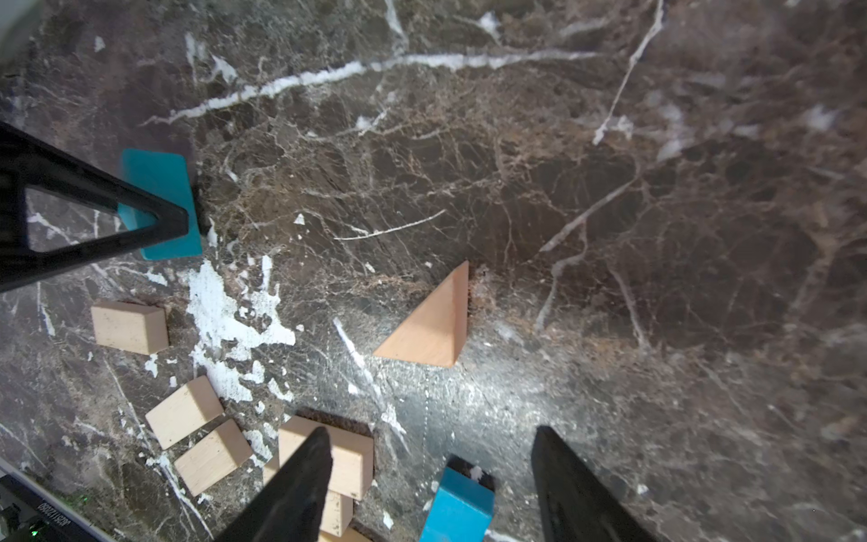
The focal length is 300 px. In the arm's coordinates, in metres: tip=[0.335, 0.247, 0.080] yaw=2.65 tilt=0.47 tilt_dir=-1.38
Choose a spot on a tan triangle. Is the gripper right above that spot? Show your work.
Tan triangle: pixel (434, 328)
Spot straight below the gripper: (472, 361)
Gap right in the image: about -0.011 m
Gap up in the image: about 0.024 m
Image right, in the arm's axes = (cos(yaw), sin(yaw)) = (cos(2.65), sin(2.65)) = (-0.882, 0.472)
Image up, in the arm's axes = (-sin(yaw), cos(yaw)) = (-0.472, -0.882)
Move = gap right * image right + gap up * image up = -0.011 * (-0.882, 0.472) + 0.024 * (-0.472, -0.882) = (-0.002, -0.026) m
Goal = tip + move = (0.335, 0.247) + (-0.002, -0.026) = (0.333, 0.221) m
Length of the move = sqrt((-0.002)^2 + (-0.026)^2) = 0.026 m
Lined up (within 0.02 m)? 0.026 >= 0.02, so no
